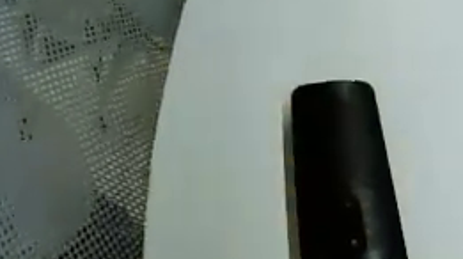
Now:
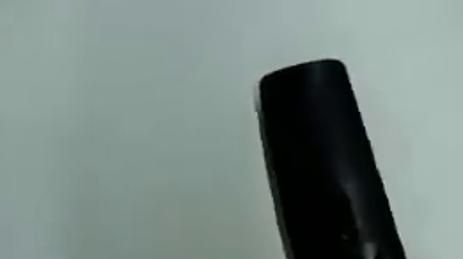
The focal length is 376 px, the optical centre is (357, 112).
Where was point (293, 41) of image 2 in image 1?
out of view
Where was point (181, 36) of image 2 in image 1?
out of view
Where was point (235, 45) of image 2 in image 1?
out of view
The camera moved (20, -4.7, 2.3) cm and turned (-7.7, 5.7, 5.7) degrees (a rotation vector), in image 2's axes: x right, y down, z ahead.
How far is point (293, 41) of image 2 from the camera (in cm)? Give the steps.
In image 1: out of view, so can't triangulate
Estimated depth ≈ 17.7 cm
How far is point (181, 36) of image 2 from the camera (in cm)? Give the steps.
In image 1: out of view, so can't triangulate
Estimated depth ≈ 17.9 cm
